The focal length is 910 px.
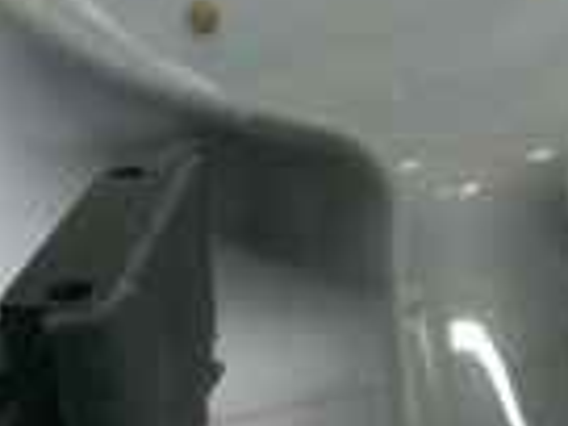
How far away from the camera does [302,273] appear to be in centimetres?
14.3

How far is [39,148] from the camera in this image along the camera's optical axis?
15.2cm

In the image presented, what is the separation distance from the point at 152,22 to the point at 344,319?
5.2 centimetres

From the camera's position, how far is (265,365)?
0.442 ft

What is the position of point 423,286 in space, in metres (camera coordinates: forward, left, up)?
(0.091, -0.014, -0.007)

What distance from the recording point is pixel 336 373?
0.135 meters

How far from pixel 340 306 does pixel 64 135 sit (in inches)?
2.08

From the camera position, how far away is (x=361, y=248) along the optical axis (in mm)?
144

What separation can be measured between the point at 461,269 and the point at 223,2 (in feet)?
0.221

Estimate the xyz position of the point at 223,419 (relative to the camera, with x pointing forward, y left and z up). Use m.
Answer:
(0.130, 0.008, -0.030)

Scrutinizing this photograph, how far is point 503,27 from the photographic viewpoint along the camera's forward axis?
0.152 m

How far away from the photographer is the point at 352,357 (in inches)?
5.38

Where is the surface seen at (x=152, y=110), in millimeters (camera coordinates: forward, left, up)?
(156, 21, 16)

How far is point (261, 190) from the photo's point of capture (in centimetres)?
14.8

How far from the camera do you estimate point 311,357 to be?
0.136 m
